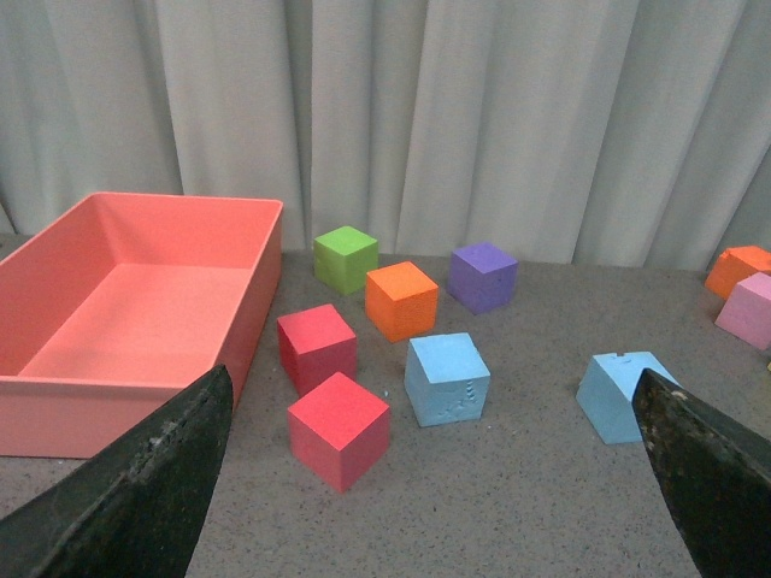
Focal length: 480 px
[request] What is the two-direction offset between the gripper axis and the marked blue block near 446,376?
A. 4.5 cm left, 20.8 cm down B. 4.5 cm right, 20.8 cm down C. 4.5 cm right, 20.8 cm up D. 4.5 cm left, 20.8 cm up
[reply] B.
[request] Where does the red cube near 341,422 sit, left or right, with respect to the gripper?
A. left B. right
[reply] A.
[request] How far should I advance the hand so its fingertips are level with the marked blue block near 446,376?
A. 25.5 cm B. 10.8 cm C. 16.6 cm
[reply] A.
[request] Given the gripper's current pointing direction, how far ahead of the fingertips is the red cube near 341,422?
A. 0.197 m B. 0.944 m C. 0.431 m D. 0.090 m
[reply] A.
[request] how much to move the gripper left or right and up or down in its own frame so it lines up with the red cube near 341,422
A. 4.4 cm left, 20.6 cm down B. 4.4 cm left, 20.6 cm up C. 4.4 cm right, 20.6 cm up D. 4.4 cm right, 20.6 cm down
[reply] A.
